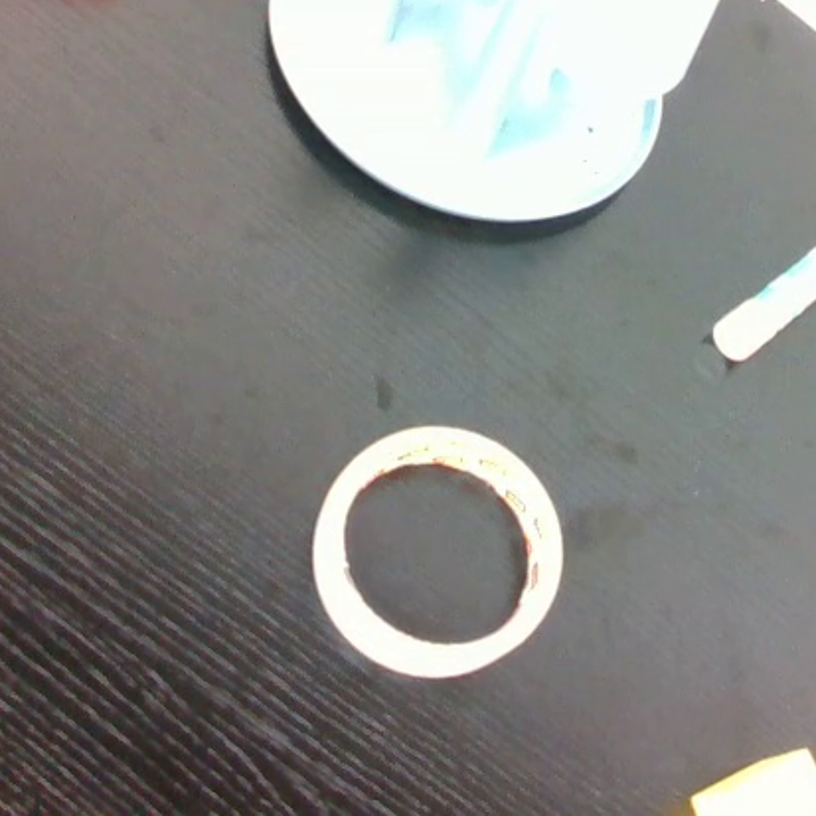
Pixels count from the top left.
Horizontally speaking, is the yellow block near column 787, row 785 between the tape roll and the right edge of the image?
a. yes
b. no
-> a.
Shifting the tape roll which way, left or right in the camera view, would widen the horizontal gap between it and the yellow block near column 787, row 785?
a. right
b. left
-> b.
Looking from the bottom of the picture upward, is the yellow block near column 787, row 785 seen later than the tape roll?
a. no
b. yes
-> a.
